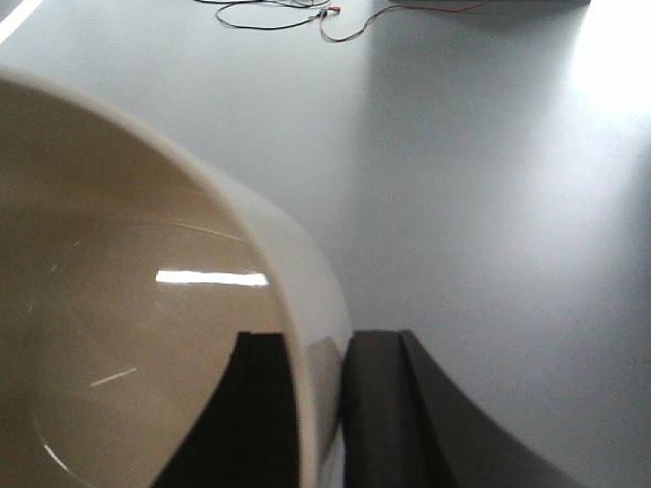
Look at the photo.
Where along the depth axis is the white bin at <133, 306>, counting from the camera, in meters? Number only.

0.18

